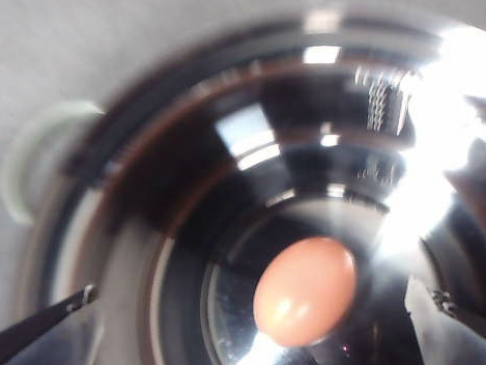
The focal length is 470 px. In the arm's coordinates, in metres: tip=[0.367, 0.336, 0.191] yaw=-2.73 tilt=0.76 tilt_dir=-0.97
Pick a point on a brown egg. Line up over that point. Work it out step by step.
Brown egg: at (305, 290)
Going straight down, the gripper lands at: (289, 332)
Gap right in the picture: about 0.009 m
Gap up in the picture: about 0.017 m
Picture right, in the arm's axes = (cos(yaw), sin(yaw)) = (cos(-2.73), sin(-2.73)) = (-0.916, -0.400)
Picture up, in the arm's axes = (-sin(yaw), cos(yaw)) = (0.400, -0.916)
Move = gap right * picture right + gap up * picture up = 0.009 * (-0.916, -0.400) + 0.017 * (0.400, -0.916) = (-0.001, -0.019) m
New position = tip + move = (0.367, 0.336) + (-0.001, -0.019) = (0.366, 0.317) m
Length of the move = sqrt((-0.001)^2 + (-0.019)^2) = 0.019 m
Already lined up (within 0.02 m)? 0.019 < 0.02, so yes
